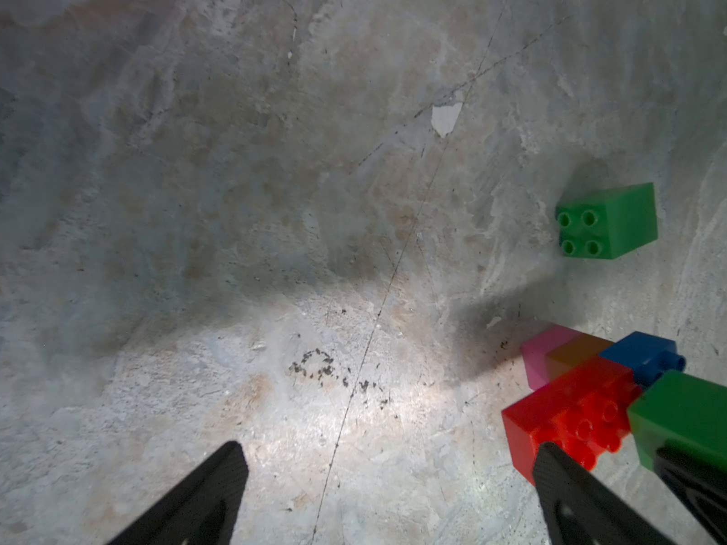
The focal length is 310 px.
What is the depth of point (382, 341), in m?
0.17
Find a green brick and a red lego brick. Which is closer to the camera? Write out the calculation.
Green brick: pixel (608, 222), depth ≈ 16.8 cm
Red lego brick: pixel (575, 415), depth ≈ 13.7 cm
Depths: 13.7 < 16.8
Closer to the camera: red lego brick
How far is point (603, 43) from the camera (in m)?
0.19
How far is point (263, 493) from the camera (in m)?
0.15
